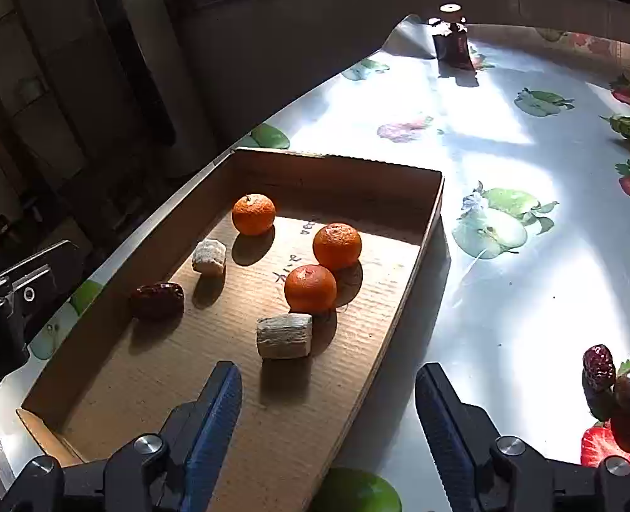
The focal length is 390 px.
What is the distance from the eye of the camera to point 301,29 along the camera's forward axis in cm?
138.4

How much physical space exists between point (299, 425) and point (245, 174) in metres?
0.246

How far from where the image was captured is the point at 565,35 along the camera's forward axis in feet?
1.464

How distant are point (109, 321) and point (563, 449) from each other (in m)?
0.314

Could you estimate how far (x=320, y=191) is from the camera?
0.333 m

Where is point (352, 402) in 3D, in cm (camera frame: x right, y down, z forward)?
(2.0, 8.1, 20.0)

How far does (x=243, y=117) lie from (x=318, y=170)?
1.764m

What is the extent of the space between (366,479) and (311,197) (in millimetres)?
233

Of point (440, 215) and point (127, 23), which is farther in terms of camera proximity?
point (127, 23)

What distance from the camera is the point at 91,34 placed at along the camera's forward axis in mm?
1373

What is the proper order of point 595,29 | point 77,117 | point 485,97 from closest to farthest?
point 485,97 → point 595,29 → point 77,117

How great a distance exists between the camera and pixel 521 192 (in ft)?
0.953

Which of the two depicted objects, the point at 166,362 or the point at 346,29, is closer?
the point at 166,362

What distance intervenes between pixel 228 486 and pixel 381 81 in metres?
0.530

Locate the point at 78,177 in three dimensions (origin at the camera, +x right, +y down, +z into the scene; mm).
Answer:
(-978, -331, 1349)

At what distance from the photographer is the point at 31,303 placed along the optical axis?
10.2cm

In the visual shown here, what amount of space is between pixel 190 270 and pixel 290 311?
0.103 metres

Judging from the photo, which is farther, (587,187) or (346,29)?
(346,29)

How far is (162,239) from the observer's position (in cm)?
30.4

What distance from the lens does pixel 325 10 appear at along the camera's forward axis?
4.181 ft

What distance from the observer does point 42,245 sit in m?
1.334

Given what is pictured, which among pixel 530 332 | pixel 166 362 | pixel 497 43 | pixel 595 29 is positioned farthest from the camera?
pixel 595 29

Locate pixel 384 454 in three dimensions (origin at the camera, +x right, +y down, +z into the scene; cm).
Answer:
(3.5, 10.2, 17.7)
